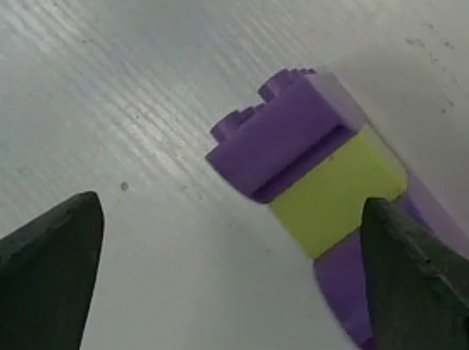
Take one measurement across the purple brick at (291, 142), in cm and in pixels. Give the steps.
Physical span: about 1.9 cm
Opposite edges: (259, 104), (311, 167)
Span in the image = sqrt((311 - 259)^2 + (167 - 104)^2) = 82 px
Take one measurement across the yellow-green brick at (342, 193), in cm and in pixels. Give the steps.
Physical span: about 3.0 cm
Opposite edges: (292, 234), (392, 153)
Span in the image = sqrt((392 - 292)^2 + (234 - 153)^2) = 129 px
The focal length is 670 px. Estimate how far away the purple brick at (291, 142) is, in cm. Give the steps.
Depth = focal length * physical span / span in the image = 670 * 1.9 / 82 = 15.5 cm
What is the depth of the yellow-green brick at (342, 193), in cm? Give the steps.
Depth = focal length * physical span / span in the image = 670 * 3.0 / 129 = 15.6 cm
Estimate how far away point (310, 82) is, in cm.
15.7
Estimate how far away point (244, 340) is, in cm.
22.3
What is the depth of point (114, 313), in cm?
23.4
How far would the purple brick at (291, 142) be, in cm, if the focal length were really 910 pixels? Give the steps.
Depth = focal length * physical span / span in the image = 910 * 1.9 / 82 = 21.1 cm
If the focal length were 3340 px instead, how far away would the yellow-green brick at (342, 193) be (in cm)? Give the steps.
Depth = focal length * physical span / span in the image = 3340 * 3.0 / 129 = 77.7 cm
